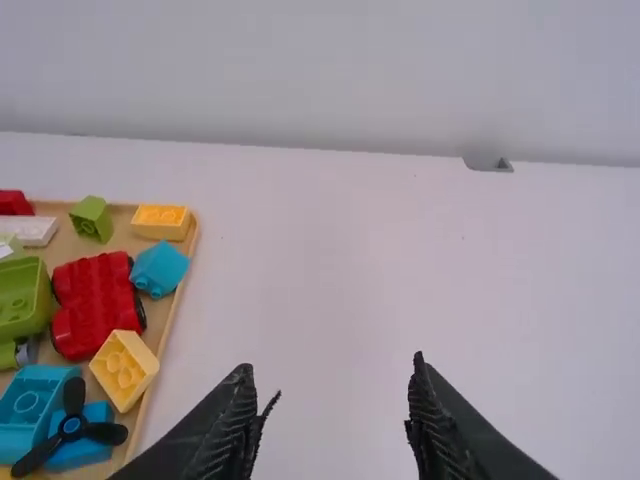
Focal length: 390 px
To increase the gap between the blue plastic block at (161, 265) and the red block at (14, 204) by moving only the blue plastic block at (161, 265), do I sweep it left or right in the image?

right

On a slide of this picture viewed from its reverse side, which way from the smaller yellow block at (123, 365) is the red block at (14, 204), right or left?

right

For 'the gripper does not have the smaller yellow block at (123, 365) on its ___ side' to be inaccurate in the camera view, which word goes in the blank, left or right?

left

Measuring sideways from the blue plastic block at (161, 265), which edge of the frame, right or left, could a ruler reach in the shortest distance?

left

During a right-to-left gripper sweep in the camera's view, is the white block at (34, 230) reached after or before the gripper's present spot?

after

